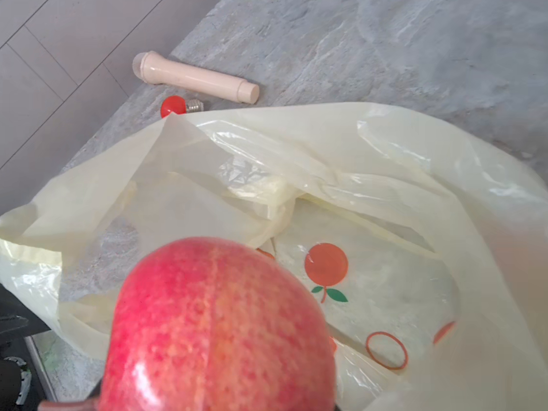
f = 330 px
Looking through the camera, the point at x=387, y=182 is about 21.2 centimeters away.
Looking through the camera, the point at x=454, y=103 is about 42.4 centimeters away.
Looking through the camera, the point at x=63, y=368 is about 37.9 centimeters away.
Looking through the camera, the point at x=81, y=181 is about 17.4 centimeters away.
